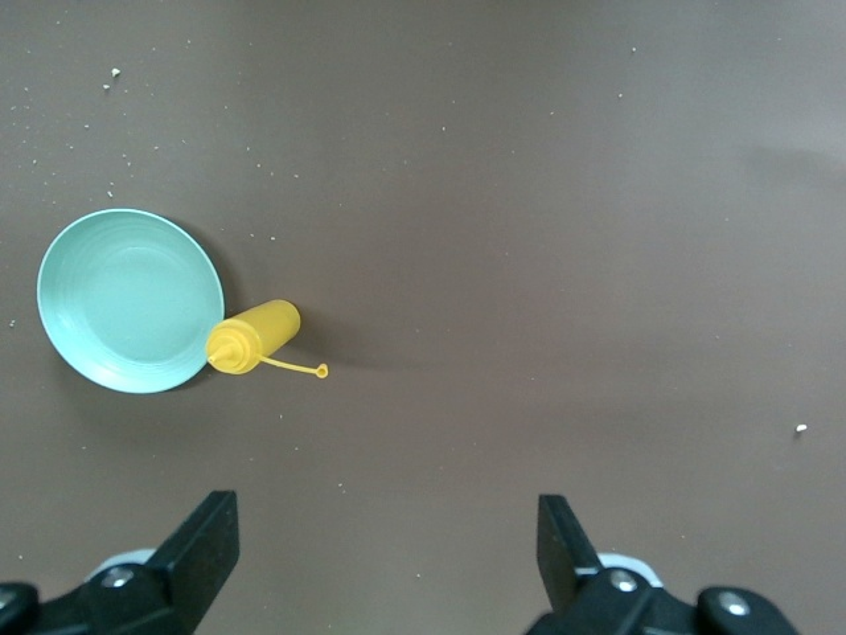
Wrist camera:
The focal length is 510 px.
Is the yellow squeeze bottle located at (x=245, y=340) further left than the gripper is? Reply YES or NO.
YES.
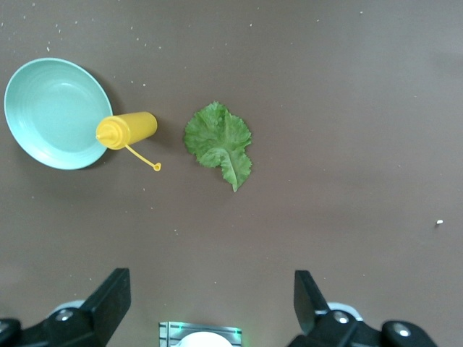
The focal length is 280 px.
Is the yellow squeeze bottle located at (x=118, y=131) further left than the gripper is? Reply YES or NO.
YES.
